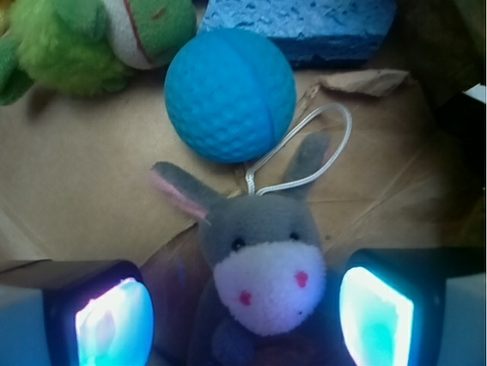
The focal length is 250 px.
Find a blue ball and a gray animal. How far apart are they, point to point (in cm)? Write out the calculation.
Blue ball: pixel (230, 88), depth ≈ 6.1 cm
Gray animal: pixel (259, 240), depth ≈ 7.5 cm
Offset in the image plane ≈ 4.1 cm
Depth offset = 7.5 - 6.1 = 1.4 cm
Total distance = √(offset in the image plane² + depth offset²) = √(4.1² + 1.4²) = 4.3 cm
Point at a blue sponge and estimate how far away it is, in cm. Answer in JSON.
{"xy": [329, 33], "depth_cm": 7.9}
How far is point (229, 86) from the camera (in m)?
0.06
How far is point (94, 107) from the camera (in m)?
0.10
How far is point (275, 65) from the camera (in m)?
0.06
